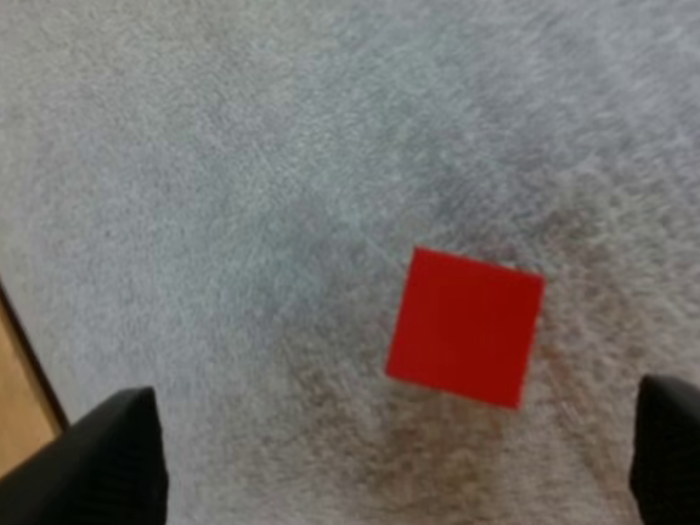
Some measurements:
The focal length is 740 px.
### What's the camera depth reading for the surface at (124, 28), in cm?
27.8

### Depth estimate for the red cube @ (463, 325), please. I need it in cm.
21.0

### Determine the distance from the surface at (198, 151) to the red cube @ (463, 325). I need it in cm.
11.9

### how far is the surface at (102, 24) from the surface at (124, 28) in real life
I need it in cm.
0.9

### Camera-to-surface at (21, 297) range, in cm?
26.6

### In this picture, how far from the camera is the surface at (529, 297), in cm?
20.9

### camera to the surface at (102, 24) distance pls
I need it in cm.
27.9

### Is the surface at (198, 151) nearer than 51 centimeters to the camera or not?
Yes

